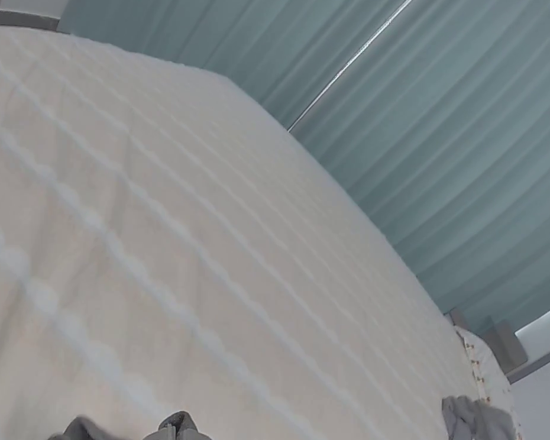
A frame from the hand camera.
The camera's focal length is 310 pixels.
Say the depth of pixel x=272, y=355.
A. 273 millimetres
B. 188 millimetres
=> A
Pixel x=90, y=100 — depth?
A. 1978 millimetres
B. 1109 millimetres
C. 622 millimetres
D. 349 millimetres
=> D
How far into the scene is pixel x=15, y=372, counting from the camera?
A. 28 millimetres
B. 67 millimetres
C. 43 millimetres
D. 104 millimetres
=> D
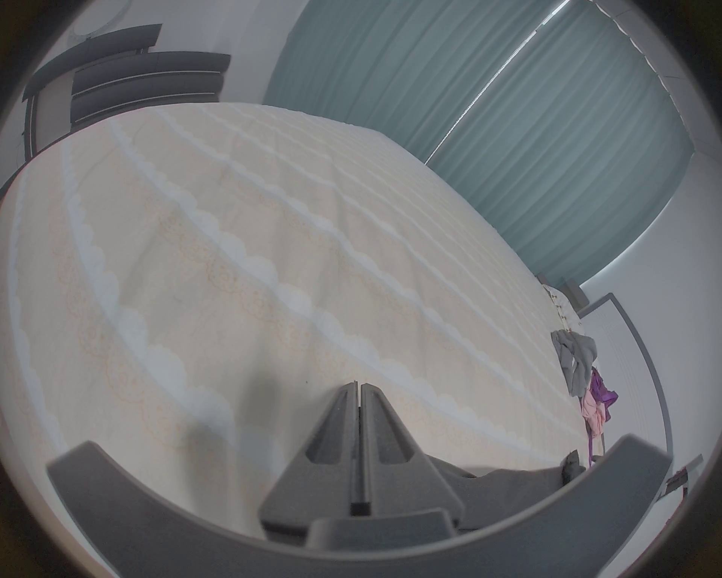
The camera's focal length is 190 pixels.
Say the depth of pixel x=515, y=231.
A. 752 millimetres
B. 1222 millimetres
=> B
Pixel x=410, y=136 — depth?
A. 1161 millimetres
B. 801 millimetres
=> A
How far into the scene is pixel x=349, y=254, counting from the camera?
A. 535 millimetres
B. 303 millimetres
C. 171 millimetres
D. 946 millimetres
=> C
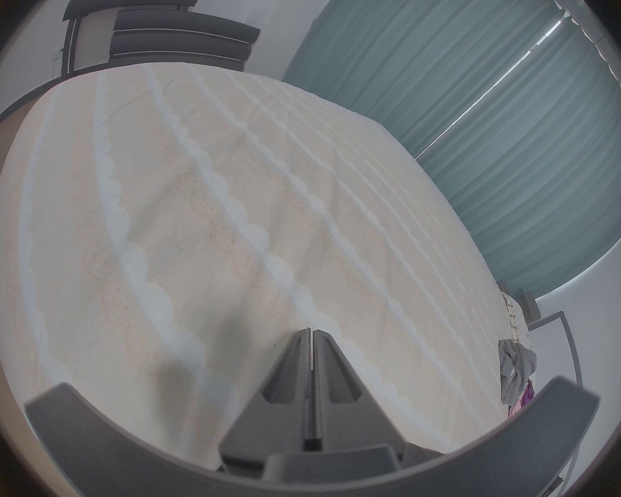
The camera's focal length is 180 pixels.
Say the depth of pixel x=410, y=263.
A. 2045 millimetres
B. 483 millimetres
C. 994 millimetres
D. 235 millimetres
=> D
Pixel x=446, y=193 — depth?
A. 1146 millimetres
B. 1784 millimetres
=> A
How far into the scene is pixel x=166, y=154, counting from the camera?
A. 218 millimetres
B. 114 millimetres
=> B
